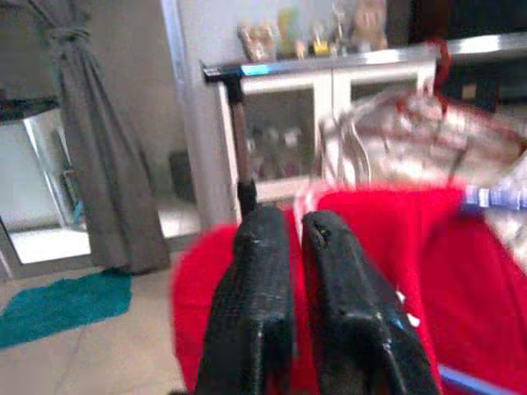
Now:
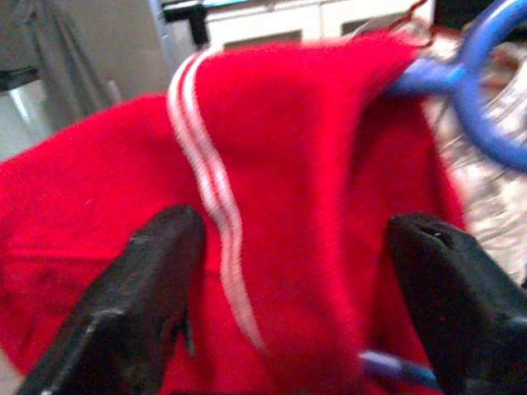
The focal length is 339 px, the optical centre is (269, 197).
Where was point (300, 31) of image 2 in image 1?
[312, 89]
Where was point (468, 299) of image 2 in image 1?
on the gripper
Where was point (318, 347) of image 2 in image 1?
out of view
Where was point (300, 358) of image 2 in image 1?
out of view
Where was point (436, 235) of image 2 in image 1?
on the gripper
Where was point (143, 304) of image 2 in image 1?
on the gripper
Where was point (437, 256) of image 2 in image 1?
on the gripper
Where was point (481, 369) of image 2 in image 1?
on the gripper
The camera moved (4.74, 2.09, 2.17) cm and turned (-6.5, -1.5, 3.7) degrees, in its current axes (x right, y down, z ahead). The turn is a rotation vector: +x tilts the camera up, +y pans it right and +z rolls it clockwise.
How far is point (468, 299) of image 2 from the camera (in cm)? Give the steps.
In image 1: it moves with the camera, so can't triangulate
Depth by eye ≈ 6.4 cm
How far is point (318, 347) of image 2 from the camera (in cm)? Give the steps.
In image 1: out of view, so can't triangulate
Depth by eye ≈ 8.5 cm
